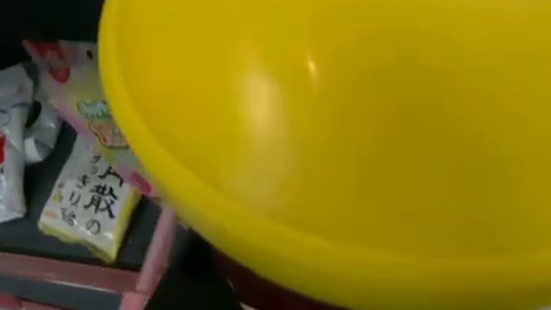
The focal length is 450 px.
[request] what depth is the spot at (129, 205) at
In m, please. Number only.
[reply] 0.498
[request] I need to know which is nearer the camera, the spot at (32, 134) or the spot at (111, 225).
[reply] spot at (111, 225)
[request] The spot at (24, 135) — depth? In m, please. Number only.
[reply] 0.604
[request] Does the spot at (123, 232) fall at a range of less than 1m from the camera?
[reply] yes
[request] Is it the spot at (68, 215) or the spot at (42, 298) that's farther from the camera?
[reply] spot at (42, 298)
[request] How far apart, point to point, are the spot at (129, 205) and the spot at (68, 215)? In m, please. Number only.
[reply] 0.077
